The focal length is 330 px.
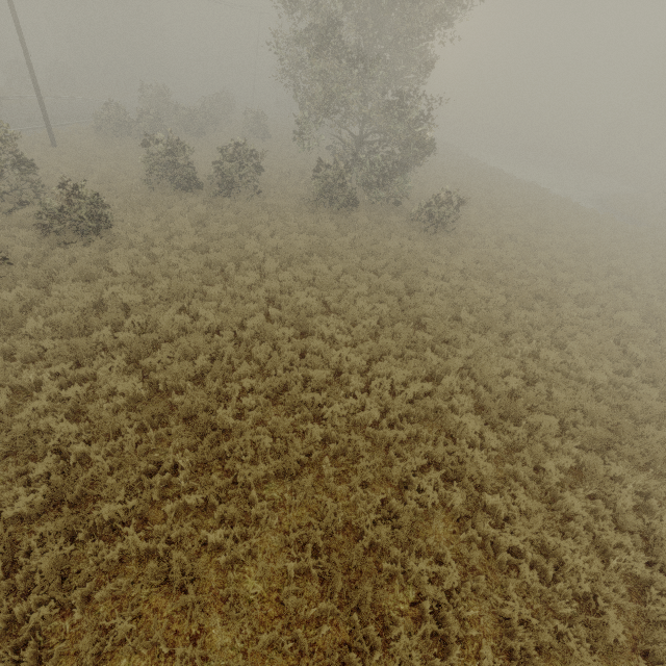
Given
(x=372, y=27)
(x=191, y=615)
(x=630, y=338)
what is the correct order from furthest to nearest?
(x=372, y=27) → (x=630, y=338) → (x=191, y=615)

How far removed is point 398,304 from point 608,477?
710cm

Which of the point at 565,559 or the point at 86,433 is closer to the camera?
the point at 565,559

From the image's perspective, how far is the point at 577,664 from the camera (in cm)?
468

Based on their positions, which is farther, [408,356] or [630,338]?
[630,338]

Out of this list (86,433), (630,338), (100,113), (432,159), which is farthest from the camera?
(432,159)

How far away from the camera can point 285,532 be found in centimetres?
580

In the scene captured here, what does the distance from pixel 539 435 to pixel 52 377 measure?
11215mm

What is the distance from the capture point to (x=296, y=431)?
7.45 m

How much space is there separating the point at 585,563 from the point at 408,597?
298cm

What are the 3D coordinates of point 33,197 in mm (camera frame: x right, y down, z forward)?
(-12697, -5764, 14133)

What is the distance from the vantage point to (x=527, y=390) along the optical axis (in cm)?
925

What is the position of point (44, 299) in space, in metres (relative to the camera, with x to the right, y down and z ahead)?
(-8.14, -0.95, 9.38)

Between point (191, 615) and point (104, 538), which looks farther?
point (104, 538)

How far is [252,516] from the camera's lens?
5719mm

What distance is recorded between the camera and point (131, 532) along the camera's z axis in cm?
498

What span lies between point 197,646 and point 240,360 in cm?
549

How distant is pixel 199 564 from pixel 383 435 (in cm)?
413

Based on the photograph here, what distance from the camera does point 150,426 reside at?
6.97 metres

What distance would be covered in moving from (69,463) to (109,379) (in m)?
1.98

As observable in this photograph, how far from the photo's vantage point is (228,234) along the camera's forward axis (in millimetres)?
14688
